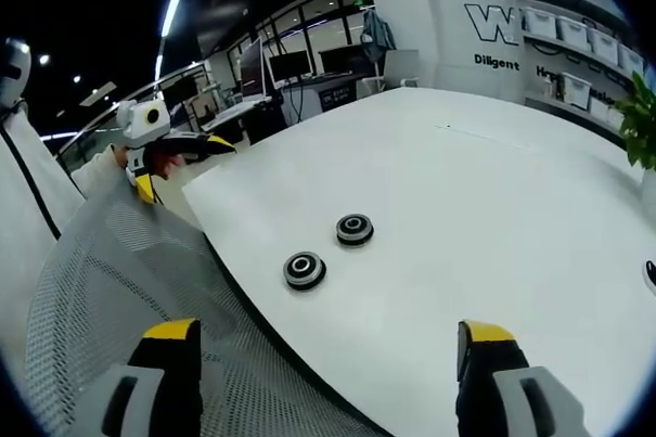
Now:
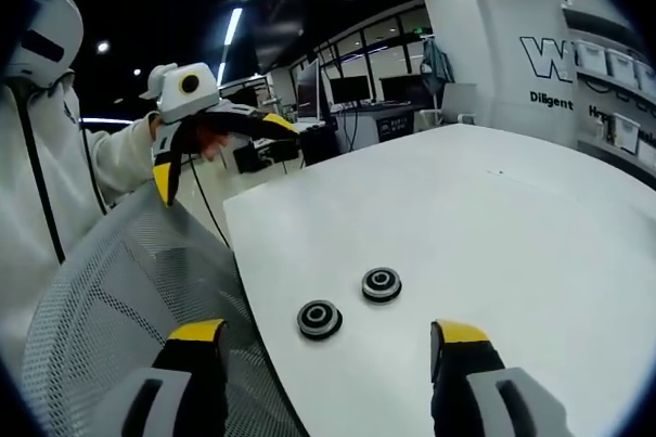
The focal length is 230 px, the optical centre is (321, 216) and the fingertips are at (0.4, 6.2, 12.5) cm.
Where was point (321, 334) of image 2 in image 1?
[308, 283]
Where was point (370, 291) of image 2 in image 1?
[344, 235]
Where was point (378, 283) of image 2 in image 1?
[351, 227]
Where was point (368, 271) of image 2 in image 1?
[340, 218]
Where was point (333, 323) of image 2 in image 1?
[318, 272]
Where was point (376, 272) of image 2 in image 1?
[349, 218]
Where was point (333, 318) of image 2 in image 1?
[317, 267]
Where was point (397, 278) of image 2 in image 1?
[368, 222]
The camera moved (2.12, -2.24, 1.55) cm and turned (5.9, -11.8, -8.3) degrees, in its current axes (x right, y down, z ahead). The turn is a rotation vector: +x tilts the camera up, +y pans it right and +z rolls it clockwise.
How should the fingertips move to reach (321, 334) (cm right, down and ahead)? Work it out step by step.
Same point in image 1: (308, 283)
Lens distortion: too large to triangulate
Depth by eye ~ 19.8 cm
Right of the camera ~ 0.0 cm
Down from the camera ~ 11.2 cm
Offset = (right, down, depth) - fingertips = (0.0, 11.2, 19.8) - (0.4, 6.2, 12.5) = (-0.4, 5.0, 7.3) cm
Would closing now pinch that exact spot? no
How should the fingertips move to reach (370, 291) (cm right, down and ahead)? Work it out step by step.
Same point in image 1: (344, 235)
Lens distortion: too large to triangulate
Depth by eye ~ 22.8 cm
Right of the camera ~ 5.1 cm
Down from the camera ~ 7.8 cm
Offset = (right, down, depth) - fingertips = (5.1, 7.8, 22.8) - (0.4, 6.2, 12.5) = (4.7, 1.6, 10.3) cm
Would closing now pinch that exact spot? no
